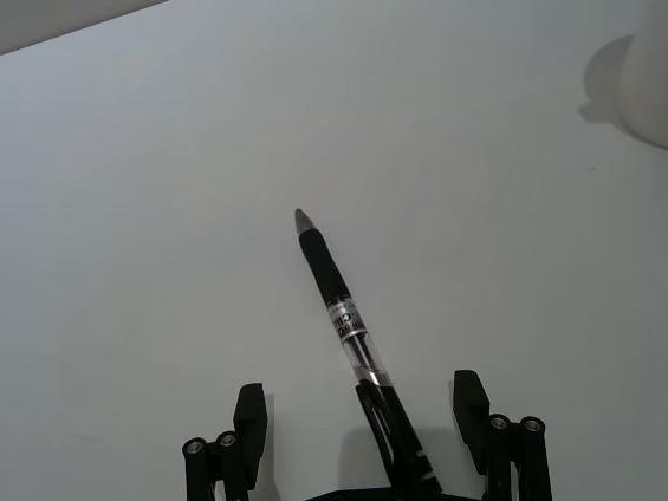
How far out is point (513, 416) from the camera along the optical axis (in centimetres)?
17.2

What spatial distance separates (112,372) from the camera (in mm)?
190

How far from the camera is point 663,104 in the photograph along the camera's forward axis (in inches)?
8.22

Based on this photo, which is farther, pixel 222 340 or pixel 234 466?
pixel 222 340

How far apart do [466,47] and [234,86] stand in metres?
0.140

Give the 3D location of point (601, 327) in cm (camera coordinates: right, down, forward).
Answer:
(10.7, 3.1, 18.5)

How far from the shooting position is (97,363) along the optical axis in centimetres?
19.2

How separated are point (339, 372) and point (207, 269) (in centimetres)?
7.6

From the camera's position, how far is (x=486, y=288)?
0.197 meters

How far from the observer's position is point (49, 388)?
0.619 ft

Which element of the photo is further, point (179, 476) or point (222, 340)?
point (222, 340)

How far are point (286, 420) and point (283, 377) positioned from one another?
0.016 m

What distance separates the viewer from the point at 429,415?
0.175m

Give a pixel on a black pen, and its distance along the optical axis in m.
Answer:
[348,325], 0.191 m

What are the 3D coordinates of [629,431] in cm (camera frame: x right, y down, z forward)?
(10.6, 6.5, 16.6)

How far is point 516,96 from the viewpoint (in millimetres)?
251

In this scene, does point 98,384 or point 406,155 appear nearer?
point 98,384

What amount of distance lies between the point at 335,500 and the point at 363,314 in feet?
0.281
